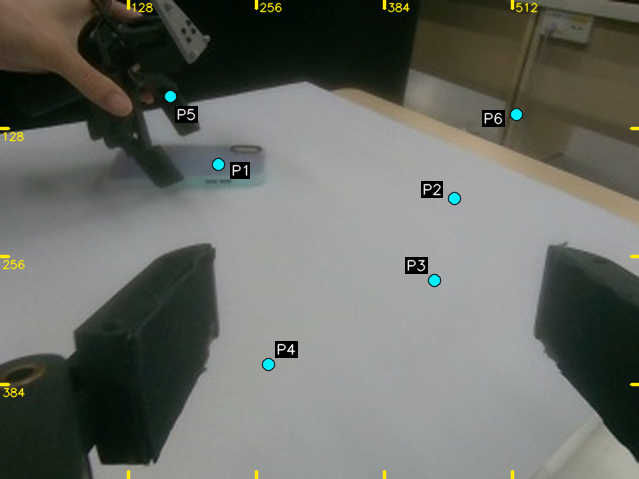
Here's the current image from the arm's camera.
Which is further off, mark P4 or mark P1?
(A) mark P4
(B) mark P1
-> (B) mark P1
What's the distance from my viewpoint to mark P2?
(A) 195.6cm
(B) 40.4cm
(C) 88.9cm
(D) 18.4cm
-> (B) 40.4cm
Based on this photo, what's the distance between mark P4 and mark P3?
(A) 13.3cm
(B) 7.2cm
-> (A) 13.3cm
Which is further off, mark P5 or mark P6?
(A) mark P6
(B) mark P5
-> (A) mark P6
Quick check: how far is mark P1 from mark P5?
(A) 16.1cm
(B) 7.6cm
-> (B) 7.6cm
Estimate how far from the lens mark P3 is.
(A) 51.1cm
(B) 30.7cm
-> (B) 30.7cm
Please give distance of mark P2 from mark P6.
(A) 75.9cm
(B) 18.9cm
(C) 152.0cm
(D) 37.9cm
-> (C) 152.0cm
